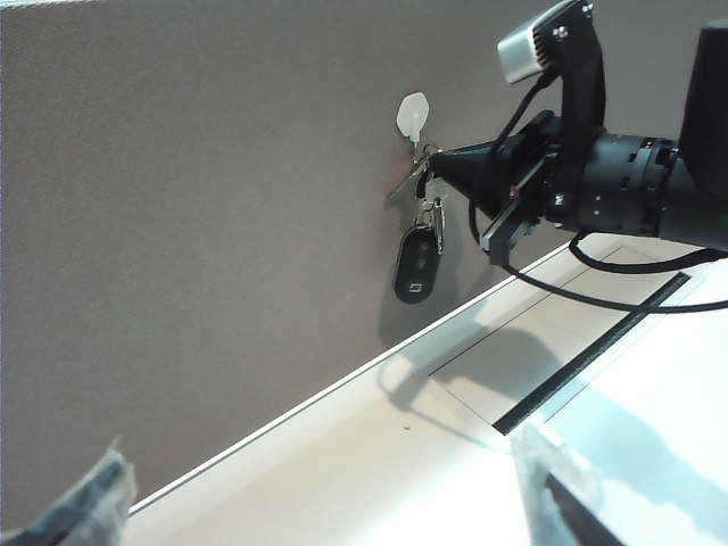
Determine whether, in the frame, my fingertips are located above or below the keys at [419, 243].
below
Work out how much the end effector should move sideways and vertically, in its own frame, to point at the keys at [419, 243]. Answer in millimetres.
right 44 mm, down 109 mm
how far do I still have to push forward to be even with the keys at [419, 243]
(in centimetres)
~32.9 cm
